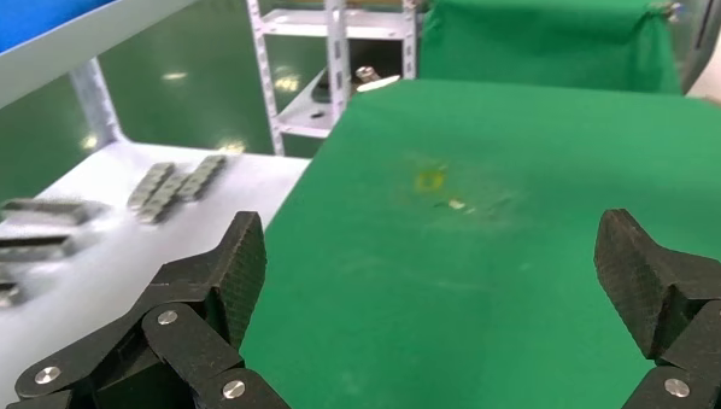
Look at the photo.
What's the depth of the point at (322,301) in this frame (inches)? The point at (322,301) appears at a camera distance of 19.4 inches.
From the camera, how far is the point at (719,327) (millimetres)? The camera is separated from the point at (719,327) by 96 millimetres.
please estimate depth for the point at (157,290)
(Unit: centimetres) Along the camera's viewing axis, the point at (157,290) is 12.2 centimetres out.
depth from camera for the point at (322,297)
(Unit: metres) The camera sees the point at (322,297) at a depth of 0.497 metres.
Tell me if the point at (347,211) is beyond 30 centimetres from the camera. Yes
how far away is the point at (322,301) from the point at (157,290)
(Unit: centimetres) distance from the point at (157,290) to the point at (322,301) is roughly 37.8 centimetres
